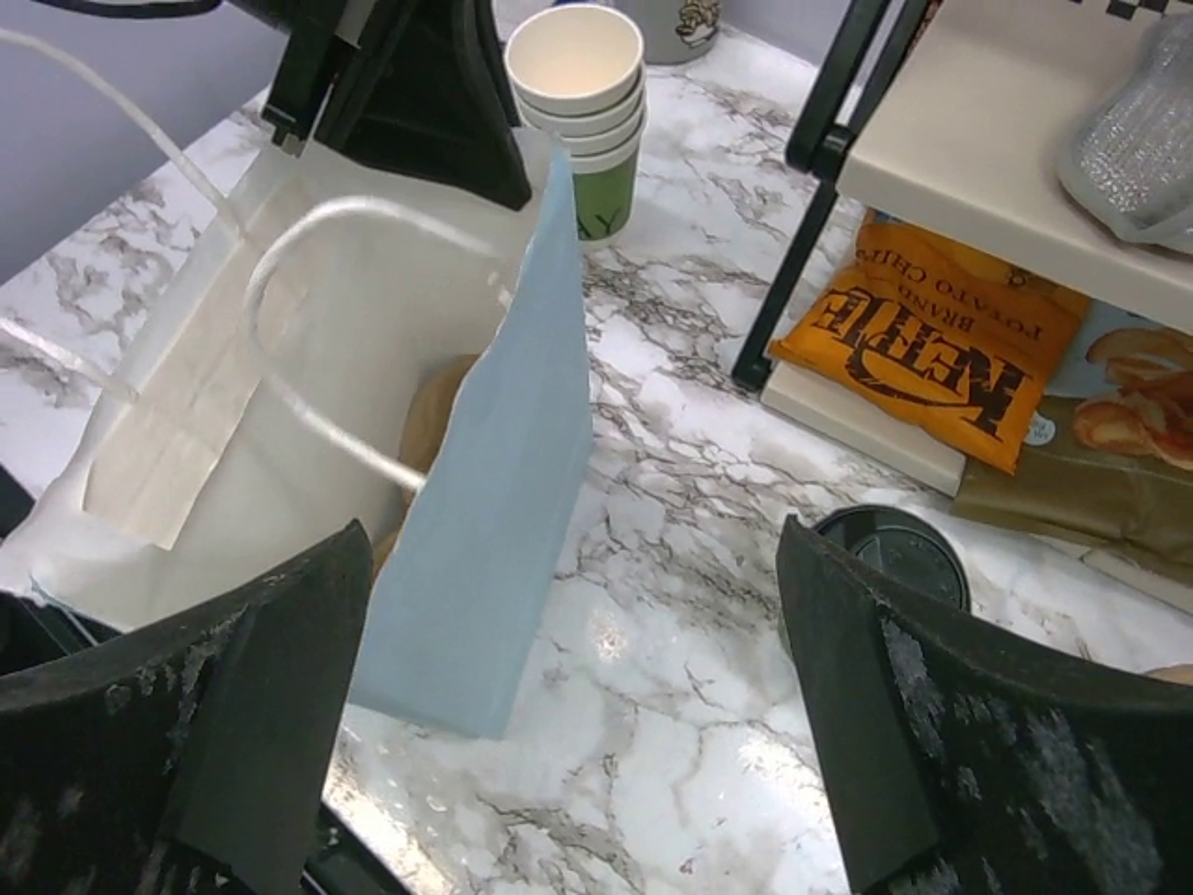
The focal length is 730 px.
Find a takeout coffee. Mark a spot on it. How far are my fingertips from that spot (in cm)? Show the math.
Where the fingertips would meet: at (571, 548), depth ≈ 14.9 cm
Takeout coffee: at (893, 549), depth ≈ 35.8 cm
Forward = object depth - fingertip depth = 35.8 - 14.9 = 20.9 cm
Right of the fingertips ≈ 15.0 cm
Down from the fingertips ≈ 2.8 cm
Distance = √(forward² + right² + down²) = √(20.9² + 15.0² + 2.8²) = 25.9 cm
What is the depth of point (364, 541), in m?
0.147
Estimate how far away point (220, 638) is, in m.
0.092
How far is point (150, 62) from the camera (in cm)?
62.9
